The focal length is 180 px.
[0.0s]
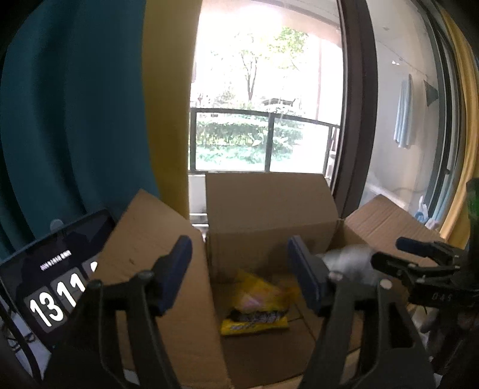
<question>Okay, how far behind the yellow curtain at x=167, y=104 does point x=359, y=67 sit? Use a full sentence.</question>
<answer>With the yellow curtain at x=167, y=104 set to zero depth, point x=359, y=67 sits at 0.080 m.</answer>
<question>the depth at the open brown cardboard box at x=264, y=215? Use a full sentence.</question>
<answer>In this image, the depth of the open brown cardboard box at x=264, y=215 is roughly 0.315 m.</answer>
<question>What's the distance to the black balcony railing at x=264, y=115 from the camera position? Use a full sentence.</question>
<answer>From where the picture was taken, the black balcony railing at x=264, y=115 is about 1.664 m away.</answer>
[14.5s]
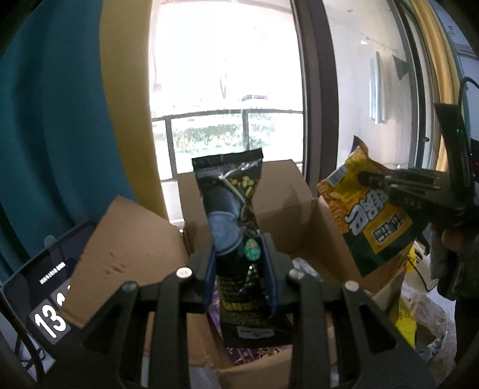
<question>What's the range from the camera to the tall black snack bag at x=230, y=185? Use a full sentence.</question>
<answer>Along the camera's viewing axis, the tall black snack bag at x=230, y=185 is 0.104 m out.</answer>
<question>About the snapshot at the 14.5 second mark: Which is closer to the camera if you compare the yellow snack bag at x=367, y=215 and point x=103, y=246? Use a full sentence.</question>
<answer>Of point x=103, y=246 and the yellow snack bag at x=367, y=215, the one nearer the lens is point x=103, y=246.</answer>
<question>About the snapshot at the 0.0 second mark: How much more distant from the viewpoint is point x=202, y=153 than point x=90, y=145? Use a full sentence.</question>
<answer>Taking point x=90, y=145 as the reference, point x=202, y=153 is farther away by 1.555 m.</answer>
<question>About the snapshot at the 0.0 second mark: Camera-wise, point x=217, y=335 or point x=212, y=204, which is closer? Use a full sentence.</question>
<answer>Of point x=217, y=335 and point x=212, y=204, the shallower in depth is point x=217, y=335.</answer>
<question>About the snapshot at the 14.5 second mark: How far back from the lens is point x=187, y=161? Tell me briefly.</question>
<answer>The camera's distance to point x=187, y=161 comes out to 1.735 m.</answer>
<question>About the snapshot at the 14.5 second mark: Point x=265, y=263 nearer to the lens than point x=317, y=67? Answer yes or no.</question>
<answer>Yes</answer>
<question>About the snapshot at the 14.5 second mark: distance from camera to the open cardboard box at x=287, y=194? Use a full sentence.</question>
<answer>From where the picture was taken, the open cardboard box at x=287, y=194 is about 0.358 m away.</answer>
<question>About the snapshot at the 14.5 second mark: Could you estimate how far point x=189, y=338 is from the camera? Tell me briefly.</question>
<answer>The depth of point x=189, y=338 is 0.108 m.</answer>
